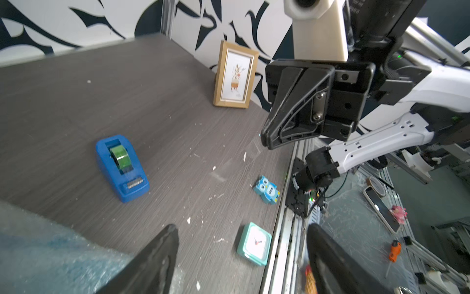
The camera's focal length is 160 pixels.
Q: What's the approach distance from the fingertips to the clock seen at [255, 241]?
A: 16.5 cm
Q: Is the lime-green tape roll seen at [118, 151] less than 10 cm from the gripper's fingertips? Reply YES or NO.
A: NO
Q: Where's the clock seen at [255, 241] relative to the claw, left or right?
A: right
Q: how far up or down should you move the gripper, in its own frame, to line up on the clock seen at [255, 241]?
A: 25.6 cm down
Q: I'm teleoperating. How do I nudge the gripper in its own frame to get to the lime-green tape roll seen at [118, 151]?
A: 22.5 cm left, 6.5 cm down, 20.1 cm forward
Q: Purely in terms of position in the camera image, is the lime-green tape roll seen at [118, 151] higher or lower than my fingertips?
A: higher
